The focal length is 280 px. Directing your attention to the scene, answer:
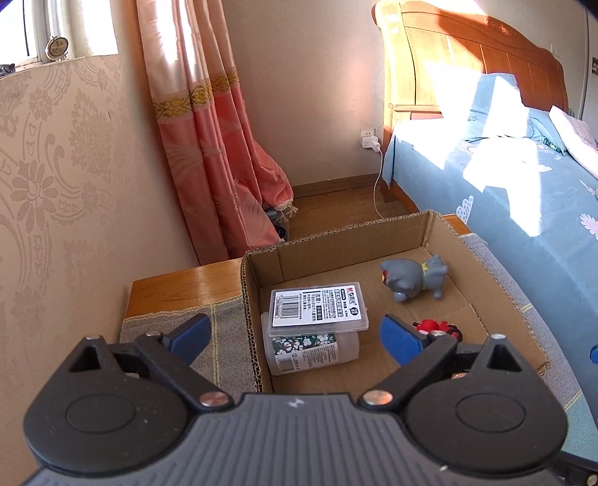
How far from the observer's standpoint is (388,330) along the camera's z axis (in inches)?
4.88

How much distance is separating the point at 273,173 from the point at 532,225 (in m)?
0.974

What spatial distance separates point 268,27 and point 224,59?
0.393 metres

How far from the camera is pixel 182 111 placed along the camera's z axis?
1.940ft

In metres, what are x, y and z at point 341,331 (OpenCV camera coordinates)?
(0.040, 0.070, 0.233)

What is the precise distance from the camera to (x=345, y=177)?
1.495 m

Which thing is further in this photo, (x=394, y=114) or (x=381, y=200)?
(x=381, y=200)

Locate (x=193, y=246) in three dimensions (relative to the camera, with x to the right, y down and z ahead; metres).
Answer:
(-0.339, -0.015, 0.889)

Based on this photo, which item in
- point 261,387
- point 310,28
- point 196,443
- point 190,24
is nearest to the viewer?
point 196,443

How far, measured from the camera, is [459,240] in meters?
0.291

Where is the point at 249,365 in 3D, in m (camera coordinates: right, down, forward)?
(-0.050, 0.124, 0.282)

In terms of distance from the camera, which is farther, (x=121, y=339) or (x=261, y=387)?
(x=121, y=339)

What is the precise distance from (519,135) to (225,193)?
4.836ft

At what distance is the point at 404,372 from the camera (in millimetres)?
70

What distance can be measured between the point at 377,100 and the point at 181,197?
107.8 centimetres

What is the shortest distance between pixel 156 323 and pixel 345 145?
4.316ft

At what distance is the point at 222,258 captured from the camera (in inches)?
36.64

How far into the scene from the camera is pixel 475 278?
269 mm

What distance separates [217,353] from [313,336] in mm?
126

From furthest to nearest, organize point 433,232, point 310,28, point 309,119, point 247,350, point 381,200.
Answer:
point 381,200, point 309,119, point 310,28, point 433,232, point 247,350

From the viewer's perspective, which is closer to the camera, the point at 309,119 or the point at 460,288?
the point at 460,288

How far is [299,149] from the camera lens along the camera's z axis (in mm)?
1330

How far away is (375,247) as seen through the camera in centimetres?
34.9
